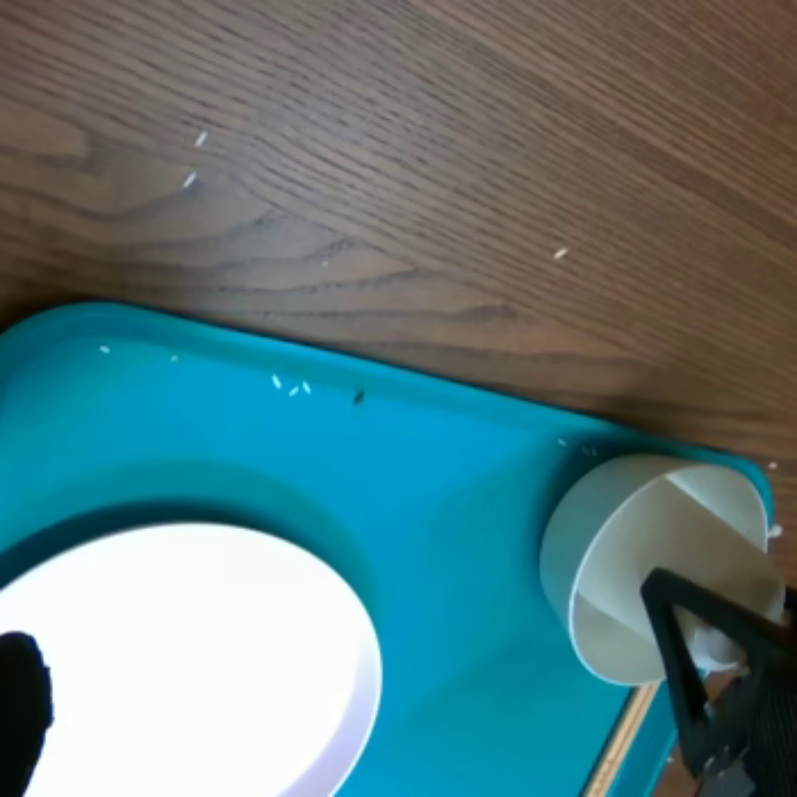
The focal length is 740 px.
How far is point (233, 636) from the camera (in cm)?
31.4
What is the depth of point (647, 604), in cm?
31.9
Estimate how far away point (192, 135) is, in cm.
25.8
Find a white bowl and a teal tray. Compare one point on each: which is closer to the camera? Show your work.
White bowl: at (656, 513), depth ≈ 33.4 cm
Teal tray: at (140, 417), depth ≈ 27.8 cm
Compare the depths: 27.8 < 33.4
Answer: teal tray
